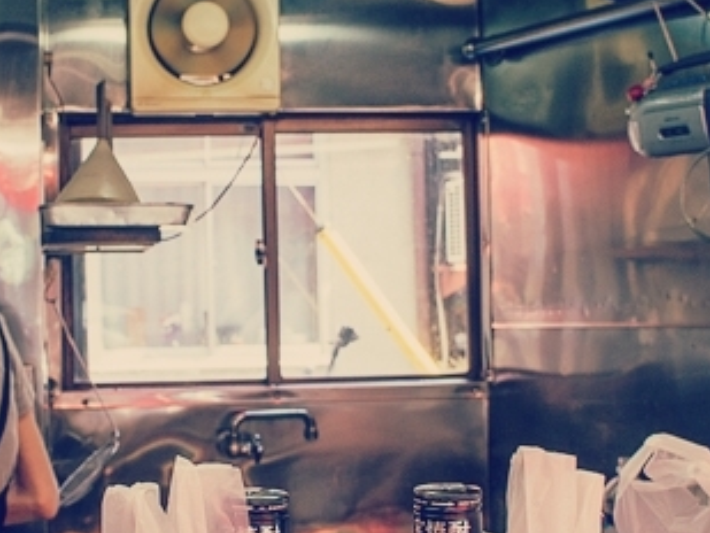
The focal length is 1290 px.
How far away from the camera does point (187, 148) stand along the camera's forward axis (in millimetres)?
4976

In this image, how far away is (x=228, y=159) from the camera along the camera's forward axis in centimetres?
495

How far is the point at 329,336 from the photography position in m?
5.02

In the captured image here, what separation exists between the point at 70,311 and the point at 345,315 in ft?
3.46

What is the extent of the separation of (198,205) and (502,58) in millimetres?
1280

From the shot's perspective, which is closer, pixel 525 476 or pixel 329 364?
pixel 525 476

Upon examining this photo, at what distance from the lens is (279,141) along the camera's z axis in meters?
4.96

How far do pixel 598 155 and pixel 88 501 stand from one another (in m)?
2.17

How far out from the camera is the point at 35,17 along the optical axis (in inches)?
150

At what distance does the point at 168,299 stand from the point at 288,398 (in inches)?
24.8

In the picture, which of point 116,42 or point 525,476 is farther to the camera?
point 116,42

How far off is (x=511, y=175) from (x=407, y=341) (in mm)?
754

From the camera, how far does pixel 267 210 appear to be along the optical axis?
4864mm

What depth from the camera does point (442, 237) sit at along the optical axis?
16.5 feet

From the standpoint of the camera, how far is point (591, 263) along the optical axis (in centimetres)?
451

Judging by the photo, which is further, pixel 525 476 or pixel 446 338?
pixel 446 338

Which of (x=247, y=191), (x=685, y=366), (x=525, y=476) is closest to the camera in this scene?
(x=525, y=476)

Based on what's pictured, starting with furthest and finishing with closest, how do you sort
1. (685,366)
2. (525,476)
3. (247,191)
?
(247,191)
(685,366)
(525,476)

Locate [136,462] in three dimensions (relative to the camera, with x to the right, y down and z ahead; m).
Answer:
(-0.80, 0.72, 4.69)

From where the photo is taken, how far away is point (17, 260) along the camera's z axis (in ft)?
12.3

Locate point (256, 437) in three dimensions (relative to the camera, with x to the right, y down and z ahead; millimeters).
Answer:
(-349, 603, 4543)

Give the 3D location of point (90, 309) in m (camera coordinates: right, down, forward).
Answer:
(-1.00, 0.16, 4.88)

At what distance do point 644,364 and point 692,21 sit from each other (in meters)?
1.12
